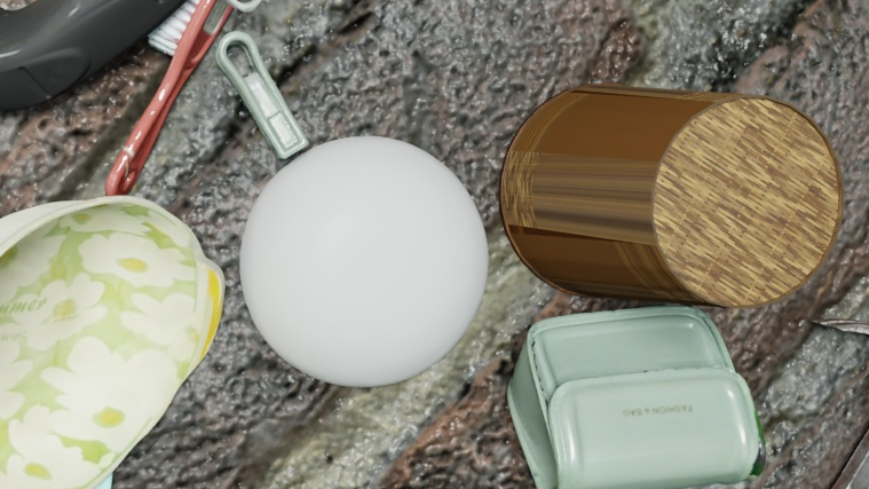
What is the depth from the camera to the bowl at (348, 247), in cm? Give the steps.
Edges: (364, 136), (364, 388)
Real size parallel to the image plane: about 14.5 cm
Size in pixels = 388 - 136 = 252 px
Focal length: about 1050 px
Distance from the camera = focal length * real size / size in pixels = 1050 * 14.5 / 252 = 60.4 cm
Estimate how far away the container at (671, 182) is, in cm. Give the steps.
Edges: (499, 186), (843, 206)
Real size parallel to the image plane: about 18.6 cm
Size in pixels = sqrt((843 - 499)^2 + (206 - 186)^2) = 345 px
Distance from the camera = focal length * real size / size in pixels = 1050 * 18.6 / 345 = 56.6 cm
